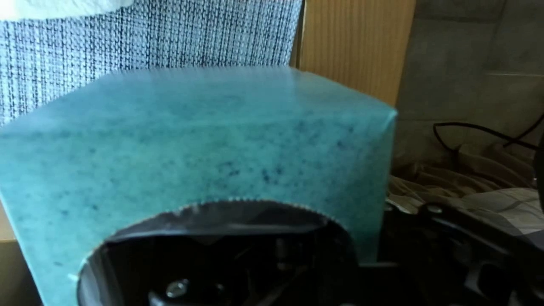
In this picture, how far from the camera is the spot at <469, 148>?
about 1128 millimetres

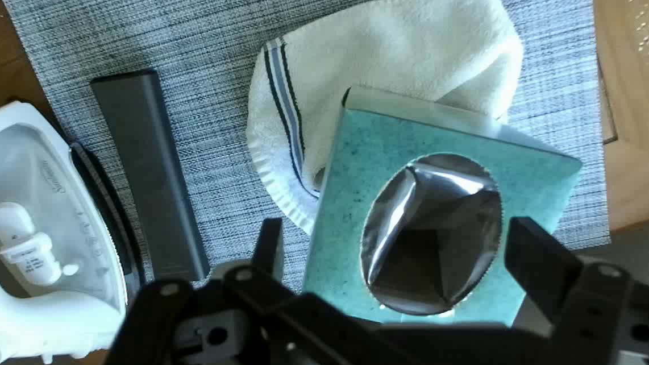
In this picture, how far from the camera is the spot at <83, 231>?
about 335 millimetres

